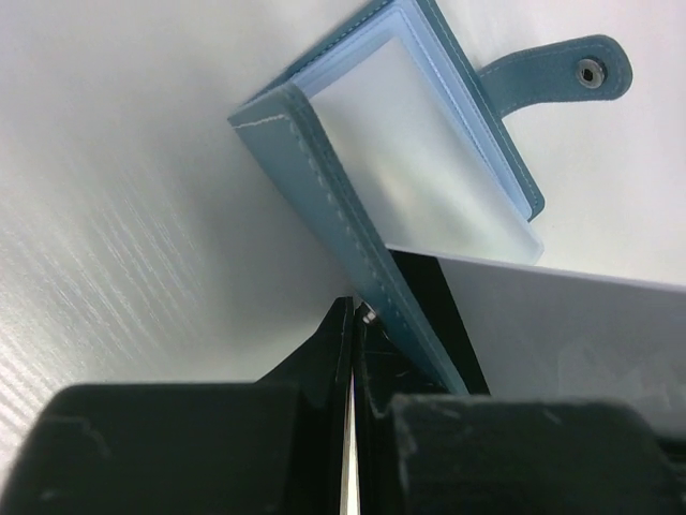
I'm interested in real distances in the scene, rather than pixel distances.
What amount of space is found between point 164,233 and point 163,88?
1.60 inches

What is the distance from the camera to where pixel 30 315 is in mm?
112

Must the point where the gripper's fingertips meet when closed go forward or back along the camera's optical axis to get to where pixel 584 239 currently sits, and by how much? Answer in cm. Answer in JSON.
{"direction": "forward", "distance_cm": 5.3}

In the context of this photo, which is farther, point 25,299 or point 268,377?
point 25,299

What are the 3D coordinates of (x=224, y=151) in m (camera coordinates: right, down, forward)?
(-0.037, -0.032, 0.126)

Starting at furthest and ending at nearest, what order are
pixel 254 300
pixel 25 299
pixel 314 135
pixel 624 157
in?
pixel 624 157, pixel 254 300, pixel 25 299, pixel 314 135

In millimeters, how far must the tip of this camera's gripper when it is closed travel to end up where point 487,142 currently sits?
80

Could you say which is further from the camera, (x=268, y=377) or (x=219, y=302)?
(x=219, y=302)

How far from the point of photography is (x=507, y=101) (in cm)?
15.3

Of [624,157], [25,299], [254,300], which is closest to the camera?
[25,299]

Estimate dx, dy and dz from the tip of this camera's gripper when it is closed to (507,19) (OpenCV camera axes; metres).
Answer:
(0.061, -0.112, 0.012)

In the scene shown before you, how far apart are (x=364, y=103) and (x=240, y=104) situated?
40mm

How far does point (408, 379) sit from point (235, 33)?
0.354 feet

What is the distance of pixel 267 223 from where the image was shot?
0.14m

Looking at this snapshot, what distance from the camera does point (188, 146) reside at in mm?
121

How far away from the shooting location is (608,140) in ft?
0.65

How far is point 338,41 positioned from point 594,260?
163 millimetres

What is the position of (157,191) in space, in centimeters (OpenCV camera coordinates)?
(-5.5, -1.9, 12.0)

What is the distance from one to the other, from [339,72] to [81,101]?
7.3 cm

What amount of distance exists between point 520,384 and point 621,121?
0.18 m

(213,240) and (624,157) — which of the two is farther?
(624,157)

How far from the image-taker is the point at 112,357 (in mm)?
122

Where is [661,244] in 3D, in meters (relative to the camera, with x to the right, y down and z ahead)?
(0.175, -0.008, 0.231)

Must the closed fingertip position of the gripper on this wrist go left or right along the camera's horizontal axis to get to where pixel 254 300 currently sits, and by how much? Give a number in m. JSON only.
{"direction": "left", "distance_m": 0.032}

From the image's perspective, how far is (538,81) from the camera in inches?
5.46

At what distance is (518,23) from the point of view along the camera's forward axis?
0.16 meters

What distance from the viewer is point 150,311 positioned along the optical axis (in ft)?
0.41
